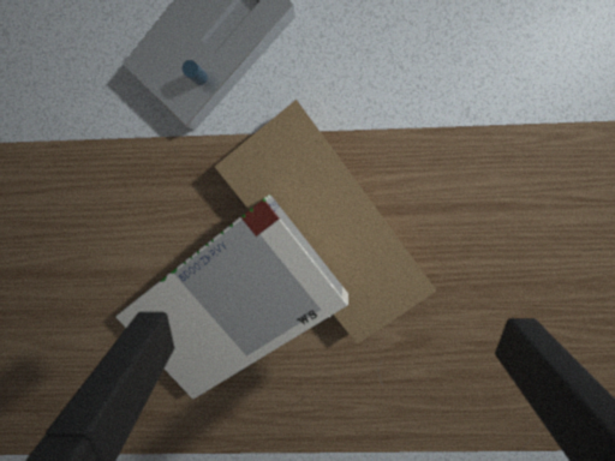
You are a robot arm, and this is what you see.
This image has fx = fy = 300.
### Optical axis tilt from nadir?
11 degrees

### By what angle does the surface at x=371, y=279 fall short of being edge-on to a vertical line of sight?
90 degrees

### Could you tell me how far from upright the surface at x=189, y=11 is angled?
90 degrees

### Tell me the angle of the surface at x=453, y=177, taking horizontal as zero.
0 degrees

